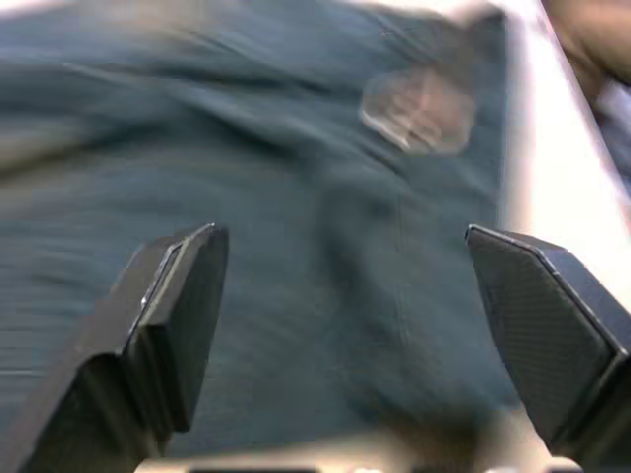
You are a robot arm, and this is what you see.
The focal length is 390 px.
The distance between the lens and point (447, 140) is 0.286 meters.
The scene depth at point (316, 276) is 0.195 meters.
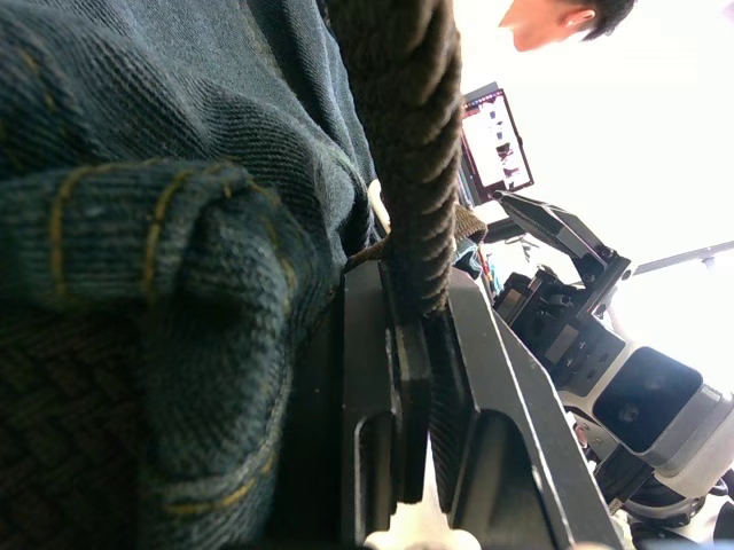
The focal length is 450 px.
The distance between the lens and point (197, 152) is 0.069 meters.
The scene depth at point (315, 308) is 0.065 meters.
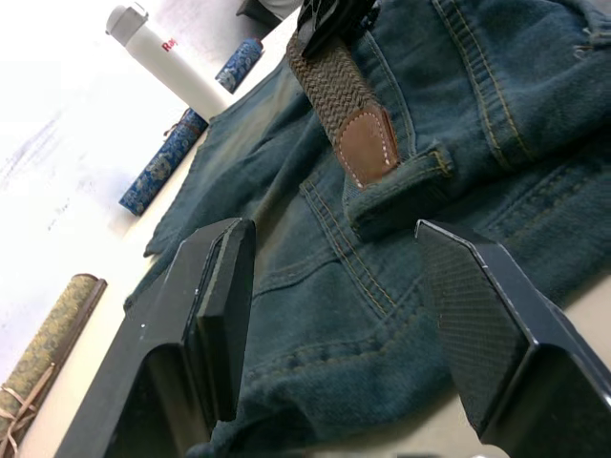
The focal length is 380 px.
The distance between the lens and point (140, 149) is 0.714 meters.
The scene depth at point (23, 374) is 0.431 meters.
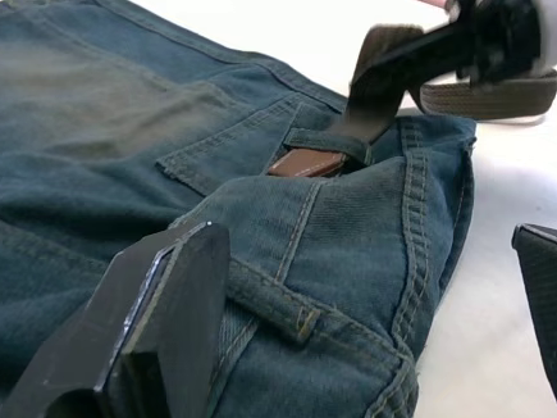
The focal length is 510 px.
The distance between the lens and point (453, 112) is 0.318 meters.
The scene depth at point (204, 340) is 0.081 meters.
